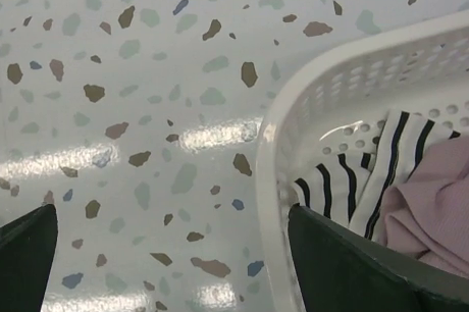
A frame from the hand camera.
(1) How far must you still advance to be level with the pink fabric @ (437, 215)? Write numbers in words.
Solution: five centimetres
(2) How far must you still advance to be level with the basket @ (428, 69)? Write numbers in words.
Solution: thirteen centimetres
(3) How far must you still advance to be level with the striped cloth @ (345, 187)? Write numbers in words.
Solution: nine centimetres
(4) lateral delta fingertips to the pink fabric
Write numbers in words.
Solution: right: sixteen centimetres
(5) left/right distance from the fingertips to the basket
Write numbers in words.
Solution: right: sixteen centimetres
(6) Is the striped cloth @ (345, 187) positioned to the left or right of the gripper in this frame?
Solution: right
